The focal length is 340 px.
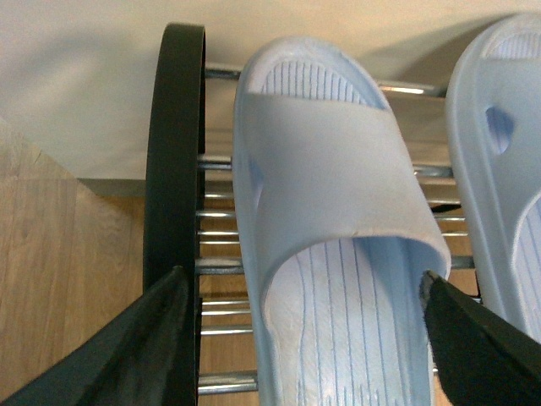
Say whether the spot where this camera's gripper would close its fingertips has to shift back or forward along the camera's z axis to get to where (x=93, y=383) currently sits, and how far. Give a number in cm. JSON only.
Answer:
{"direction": "back", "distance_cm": 4.3}

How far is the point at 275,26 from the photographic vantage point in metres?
0.219

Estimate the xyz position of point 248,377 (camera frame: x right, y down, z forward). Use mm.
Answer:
(-10, 80, 157)

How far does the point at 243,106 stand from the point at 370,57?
13.6 cm

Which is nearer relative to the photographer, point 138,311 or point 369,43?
point 138,311

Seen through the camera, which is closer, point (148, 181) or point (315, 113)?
point (148, 181)

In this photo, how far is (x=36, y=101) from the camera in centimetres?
30.6

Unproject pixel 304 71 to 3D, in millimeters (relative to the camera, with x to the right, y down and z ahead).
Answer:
(18, -72, 179)

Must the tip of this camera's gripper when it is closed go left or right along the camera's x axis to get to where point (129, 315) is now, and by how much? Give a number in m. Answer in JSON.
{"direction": "left", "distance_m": 0.041}

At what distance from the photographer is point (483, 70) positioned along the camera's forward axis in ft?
0.654

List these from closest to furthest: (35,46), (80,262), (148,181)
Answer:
(148,181) → (35,46) → (80,262)

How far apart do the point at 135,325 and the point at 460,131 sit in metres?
0.203

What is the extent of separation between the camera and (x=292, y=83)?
0.175m

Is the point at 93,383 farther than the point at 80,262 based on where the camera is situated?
No

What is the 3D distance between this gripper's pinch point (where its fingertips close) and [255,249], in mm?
42

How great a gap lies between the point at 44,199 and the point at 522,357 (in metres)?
0.734

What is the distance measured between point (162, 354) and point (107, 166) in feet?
1.514

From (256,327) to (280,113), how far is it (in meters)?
0.096

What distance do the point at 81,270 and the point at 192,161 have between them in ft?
1.953

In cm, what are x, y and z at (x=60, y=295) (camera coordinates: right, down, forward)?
(-37.3, 15.8, 59.5)

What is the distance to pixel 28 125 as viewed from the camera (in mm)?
352

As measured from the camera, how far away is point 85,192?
0.643m

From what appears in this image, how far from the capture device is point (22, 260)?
23.47 inches

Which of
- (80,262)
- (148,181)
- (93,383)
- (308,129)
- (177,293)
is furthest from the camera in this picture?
(80,262)

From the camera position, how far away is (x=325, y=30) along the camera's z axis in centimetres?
22.5

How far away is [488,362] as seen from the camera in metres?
0.072

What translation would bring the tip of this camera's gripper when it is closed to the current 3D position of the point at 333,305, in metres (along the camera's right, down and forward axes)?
(0.021, 0.025, 0.057)
